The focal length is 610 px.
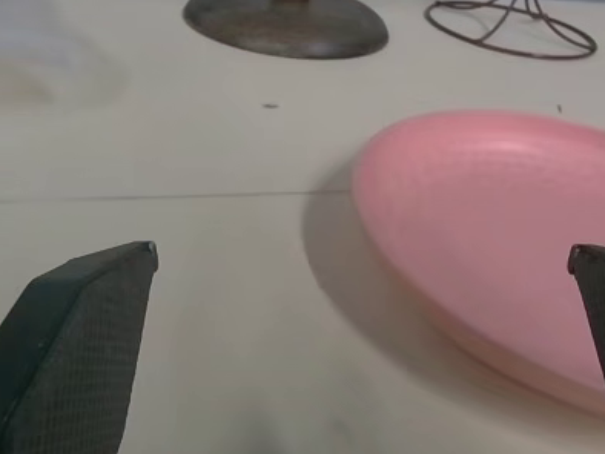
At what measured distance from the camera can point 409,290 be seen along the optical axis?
0.675ft

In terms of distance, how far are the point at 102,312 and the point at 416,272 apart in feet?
0.532

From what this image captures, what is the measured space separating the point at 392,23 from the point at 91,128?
0.320 metres

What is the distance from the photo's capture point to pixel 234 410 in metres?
0.179

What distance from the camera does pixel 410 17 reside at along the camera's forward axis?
0.555 m

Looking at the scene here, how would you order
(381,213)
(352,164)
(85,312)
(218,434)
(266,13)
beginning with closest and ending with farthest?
(85,312) < (218,434) < (381,213) < (352,164) < (266,13)

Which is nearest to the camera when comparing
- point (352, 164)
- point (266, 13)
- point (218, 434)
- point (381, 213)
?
point (218, 434)

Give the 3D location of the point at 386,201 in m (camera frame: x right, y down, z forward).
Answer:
(0.035, -0.011, 0.257)

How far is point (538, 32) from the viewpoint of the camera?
568mm

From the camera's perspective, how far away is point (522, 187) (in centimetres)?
29.6

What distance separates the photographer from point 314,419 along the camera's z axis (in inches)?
7.04

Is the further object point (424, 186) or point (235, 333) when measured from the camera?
point (424, 186)

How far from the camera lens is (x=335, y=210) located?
27.4 centimetres

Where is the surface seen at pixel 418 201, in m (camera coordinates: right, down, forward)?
(0.051, -0.011, 0.268)

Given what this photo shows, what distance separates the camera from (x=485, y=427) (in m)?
0.183

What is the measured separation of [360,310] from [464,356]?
0.039 metres

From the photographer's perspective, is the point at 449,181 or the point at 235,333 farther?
the point at 449,181

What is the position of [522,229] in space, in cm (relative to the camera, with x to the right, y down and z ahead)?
(9.6, 0.1, 26.5)

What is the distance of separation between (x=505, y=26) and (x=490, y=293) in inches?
16.70

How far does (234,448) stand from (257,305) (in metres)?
0.058

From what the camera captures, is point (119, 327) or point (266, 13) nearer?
point (119, 327)

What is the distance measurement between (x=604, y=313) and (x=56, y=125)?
0.285 metres

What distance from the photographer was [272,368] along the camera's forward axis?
0.193 meters
